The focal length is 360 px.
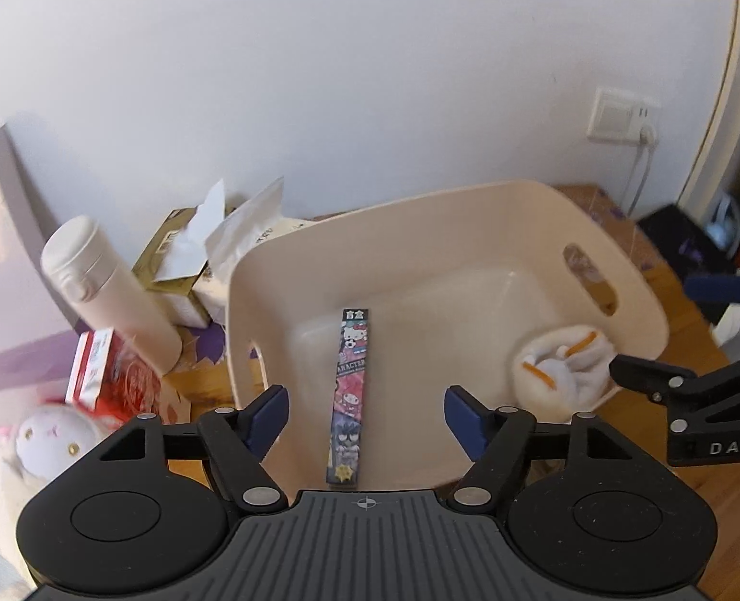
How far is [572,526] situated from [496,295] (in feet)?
1.15

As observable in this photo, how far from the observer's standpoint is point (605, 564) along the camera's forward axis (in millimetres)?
35

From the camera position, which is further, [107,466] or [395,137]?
[395,137]

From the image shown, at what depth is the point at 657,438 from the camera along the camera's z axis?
261 mm

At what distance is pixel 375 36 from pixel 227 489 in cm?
45.5

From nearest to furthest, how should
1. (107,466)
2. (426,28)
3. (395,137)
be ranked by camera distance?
(107,466), (426,28), (395,137)

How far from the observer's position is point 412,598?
37 millimetres

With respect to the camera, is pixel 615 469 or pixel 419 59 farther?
pixel 419 59

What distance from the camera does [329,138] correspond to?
48.1cm

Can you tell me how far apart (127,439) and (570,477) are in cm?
11.0

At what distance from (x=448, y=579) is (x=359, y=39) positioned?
0.48 m

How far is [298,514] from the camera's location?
0.180ft

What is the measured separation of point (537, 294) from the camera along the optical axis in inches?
14.43

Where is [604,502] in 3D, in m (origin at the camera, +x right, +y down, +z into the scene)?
(0.045, 0.039, 0.049)

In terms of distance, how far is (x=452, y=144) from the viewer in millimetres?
429

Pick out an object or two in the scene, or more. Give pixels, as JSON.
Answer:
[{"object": "desk", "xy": [684, 352]}, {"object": "pen box", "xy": [351, 395]}, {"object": "beige basket", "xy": [536, 223]}, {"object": "bin", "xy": [622, 275]}, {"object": "bottle", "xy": [114, 300]}]

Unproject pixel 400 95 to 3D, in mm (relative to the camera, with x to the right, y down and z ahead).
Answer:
(38, -261, 397)

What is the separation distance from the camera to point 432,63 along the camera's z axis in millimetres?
350
